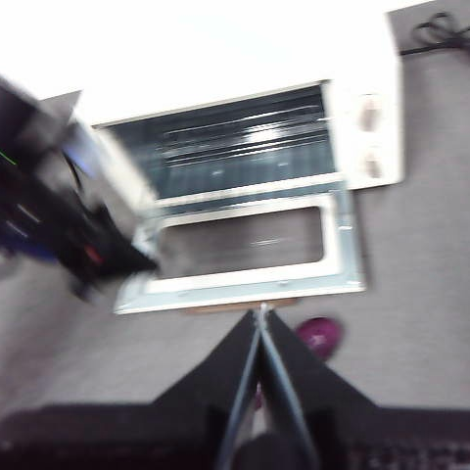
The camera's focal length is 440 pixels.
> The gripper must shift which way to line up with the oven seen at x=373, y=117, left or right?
Right
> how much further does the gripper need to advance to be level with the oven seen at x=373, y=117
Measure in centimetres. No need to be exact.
37 cm
